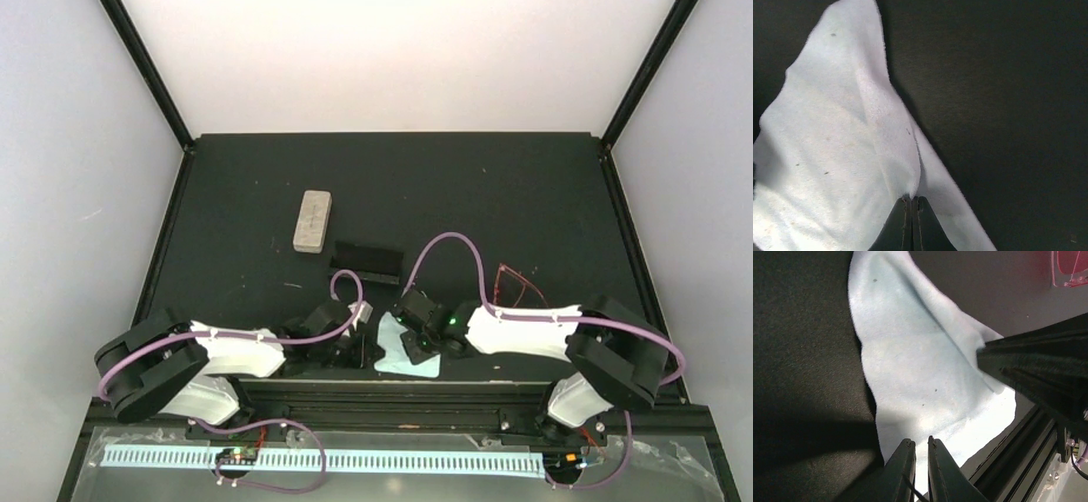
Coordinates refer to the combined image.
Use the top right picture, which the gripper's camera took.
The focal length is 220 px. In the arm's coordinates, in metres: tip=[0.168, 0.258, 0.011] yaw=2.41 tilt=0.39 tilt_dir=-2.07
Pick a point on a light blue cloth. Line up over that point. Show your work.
Light blue cloth: pixel (834, 149)
Spot straight below the gripper: (912, 206)
Error right in the image ≈ -0.035 m
Error up in the image ≈ 0.025 m
Image right, in the arm's axes = (cos(yaw), sin(yaw)) = (cos(2.41), sin(2.41)) = (-0.744, 0.668)
Image up, in the arm's axes = (-sin(yaw), cos(yaw)) = (-0.668, -0.744)
Move = error right × image right + error up × image up = -0.035 × (-0.744, 0.668) + 0.025 × (-0.668, -0.744) = (0.009, -0.042) m
Goal = tip + move = (0.168, 0.258) + (0.009, -0.042) = (0.177, 0.216) m
Length of the move = √(0.009² + (-0.042)²) = 0.043 m
Already lined up (within 0.02 m)? 0.043 ≥ 0.02, so no
